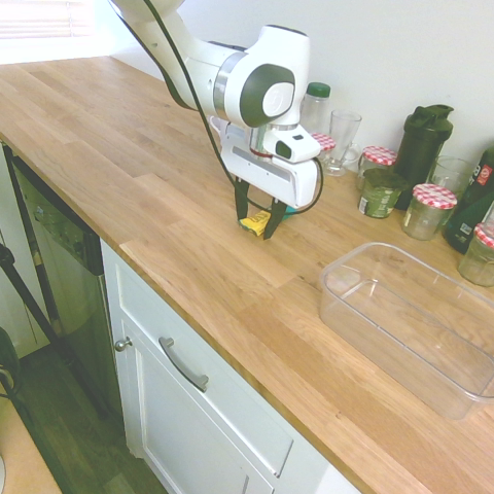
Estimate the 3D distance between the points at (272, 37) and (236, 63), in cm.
7.3
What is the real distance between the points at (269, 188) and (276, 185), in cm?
1.8
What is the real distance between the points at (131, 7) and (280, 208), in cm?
39.7
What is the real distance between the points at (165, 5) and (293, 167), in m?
0.315
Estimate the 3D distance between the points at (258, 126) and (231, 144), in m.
0.171
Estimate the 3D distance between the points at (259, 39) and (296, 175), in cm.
19.8
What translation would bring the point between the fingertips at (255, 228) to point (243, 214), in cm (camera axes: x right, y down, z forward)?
-2.3, -2.9, 1.5
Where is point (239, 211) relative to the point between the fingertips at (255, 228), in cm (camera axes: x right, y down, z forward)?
-3.2, -3.4, 0.3
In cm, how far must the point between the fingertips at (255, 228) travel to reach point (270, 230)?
5.1
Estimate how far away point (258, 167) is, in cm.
69.5
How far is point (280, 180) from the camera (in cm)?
66.8
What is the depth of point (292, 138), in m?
0.631
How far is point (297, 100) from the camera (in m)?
0.616
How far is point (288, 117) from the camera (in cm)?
62.3
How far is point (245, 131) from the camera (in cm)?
66.2
